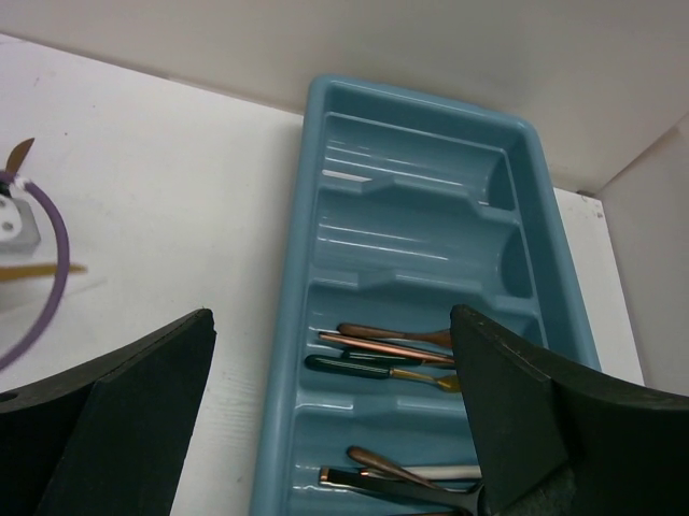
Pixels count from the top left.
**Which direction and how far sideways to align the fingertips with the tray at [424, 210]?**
About 3.8 inches right, I think.

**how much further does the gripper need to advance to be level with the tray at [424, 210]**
About 11.0 inches along the axis.

